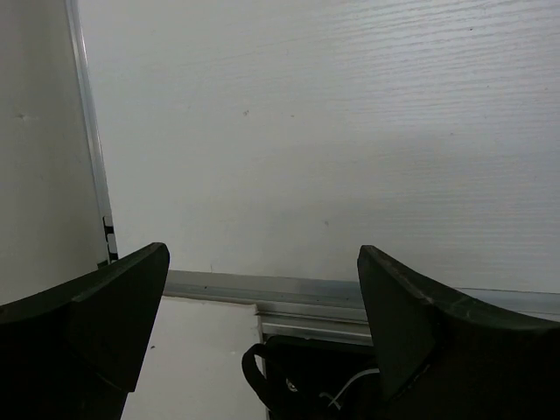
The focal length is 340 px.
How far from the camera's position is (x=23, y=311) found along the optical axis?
0.248 ft

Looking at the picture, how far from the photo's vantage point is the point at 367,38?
0.222 m

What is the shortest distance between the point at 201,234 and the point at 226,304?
0.065 m

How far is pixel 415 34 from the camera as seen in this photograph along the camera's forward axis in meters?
0.212

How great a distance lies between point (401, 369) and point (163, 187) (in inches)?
10.11

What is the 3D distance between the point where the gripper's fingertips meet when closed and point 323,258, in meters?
0.125

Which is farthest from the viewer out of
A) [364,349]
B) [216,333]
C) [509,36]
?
[216,333]

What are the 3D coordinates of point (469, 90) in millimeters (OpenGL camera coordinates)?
(120, 75, -208)

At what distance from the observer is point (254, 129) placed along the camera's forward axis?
0.264m

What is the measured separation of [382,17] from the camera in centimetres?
21.6

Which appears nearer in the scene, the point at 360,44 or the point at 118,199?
the point at 360,44

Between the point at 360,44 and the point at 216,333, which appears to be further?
the point at 216,333

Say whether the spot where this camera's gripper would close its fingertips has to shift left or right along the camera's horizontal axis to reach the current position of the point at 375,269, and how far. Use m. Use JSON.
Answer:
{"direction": "right", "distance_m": 0.042}

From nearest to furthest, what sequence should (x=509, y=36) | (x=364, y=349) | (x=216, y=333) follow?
1. (x=509, y=36)
2. (x=364, y=349)
3. (x=216, y=333)

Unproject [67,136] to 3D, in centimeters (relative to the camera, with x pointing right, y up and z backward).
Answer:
(-21.4, 8.0, -35.5)

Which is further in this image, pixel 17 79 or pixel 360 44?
pixel 17 79

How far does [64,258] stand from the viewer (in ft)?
1.184

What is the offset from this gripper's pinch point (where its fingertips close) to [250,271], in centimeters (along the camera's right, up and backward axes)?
(-1.4, -3.3, -14.1)

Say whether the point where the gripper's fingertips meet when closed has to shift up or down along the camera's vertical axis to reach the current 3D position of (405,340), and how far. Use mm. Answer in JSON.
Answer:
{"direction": "down", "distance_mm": 19}

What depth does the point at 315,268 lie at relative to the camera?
269 millimetres

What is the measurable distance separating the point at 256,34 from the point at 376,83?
0.094 m

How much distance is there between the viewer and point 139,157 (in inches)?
12.17

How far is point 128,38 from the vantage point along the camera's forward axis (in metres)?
0.287

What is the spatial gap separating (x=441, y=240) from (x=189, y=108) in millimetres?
216

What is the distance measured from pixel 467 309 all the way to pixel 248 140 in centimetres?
21.5

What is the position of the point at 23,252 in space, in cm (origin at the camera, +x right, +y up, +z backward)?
(-23.8, -3.7, -32.4)

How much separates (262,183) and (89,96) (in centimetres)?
19.2
